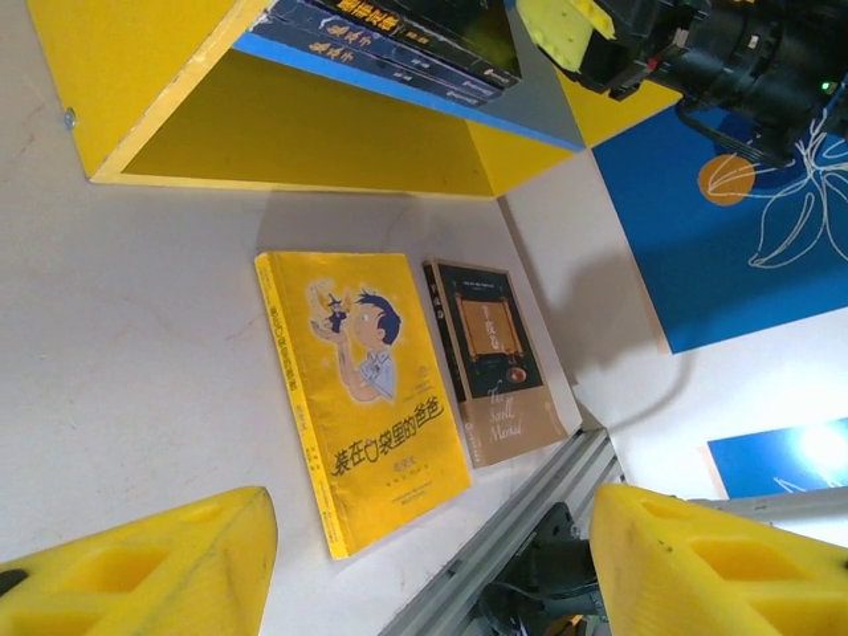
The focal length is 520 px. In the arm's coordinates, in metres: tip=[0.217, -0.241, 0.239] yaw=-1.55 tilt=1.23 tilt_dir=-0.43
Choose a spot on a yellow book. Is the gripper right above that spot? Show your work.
Yellow book: at (346, 314)
Where the gripper would land: (23, 589)
Offset right in the picture ~ 0.139 m
Offset up in the picture ~ 0.193 m
Picture right, in the arm's axes = (cos(yaw), sin(yaw)) = (cos(-1.55), sin(-1.55)) = (0.021, -1.000)
Picture up, in the arm's axes = (-sin(yaw), cos(yaw)) = (1.000, 0.021)
Move = offset right * picture right + offset up * picture up = 0.139 * (0.021, -1.000) + 0.193 * (1.000, 0.021) = (0.196, -0.135) m
New position = tip + move = (0.217, -0.241) + (0.196, -0.135) = (0.413, -0.376) m
Length of the move = sqrt(0.196**2 + (-0.135)**2) = 0.238 m
Lined up (within 0.02 m)? 0.238 >= 0.02, so no
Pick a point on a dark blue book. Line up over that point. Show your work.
Dark blue book: at (313, 19)
Where the gripper would land: (23, 589)
Offset right in the picture ~ -0.014 m, ignoring height (the point only appears right of the landing spot because of the viewpoint)
Offset up in the picture ~ 0.213 m
Picture right, in the arm's axes = (cos(yaw), sin(yaw)) = (cos(-1.55), sin(-1.55)) = (0.021, -1.000)
Picture up, in the arm's axes = (-sin(yaw), cos(yaw)) = (1.000, 0.021)
Move = offset right * picture right + offset up * picture up = -0.014 * (0.021, -1.000) + 0.213 * (1.000, 0.021) = (0.213, 0.018) m
New position = tip + move = (0.217, -0.241) + (0.213, 0.018) = (0.430, -0.223) m
Length of the move = sqrt(0.213**2 + 0.018**2) = 0.214 m
Already lined up (within 0.02 m)? 0.214 >= 0.02, so no
